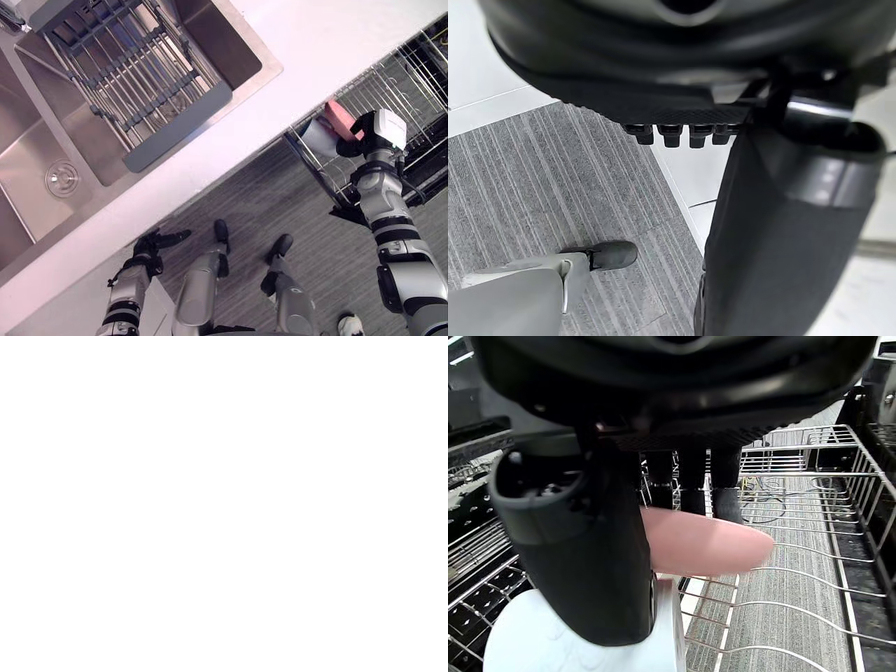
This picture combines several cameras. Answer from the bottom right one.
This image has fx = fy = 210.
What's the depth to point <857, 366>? About 4.9 cm.
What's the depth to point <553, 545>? About 4.9 cm.
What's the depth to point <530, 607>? About 11.1 cm.
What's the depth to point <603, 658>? About 8.9 cm.
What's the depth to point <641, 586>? About 6.8 cm.
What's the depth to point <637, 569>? About 6.6 cm.
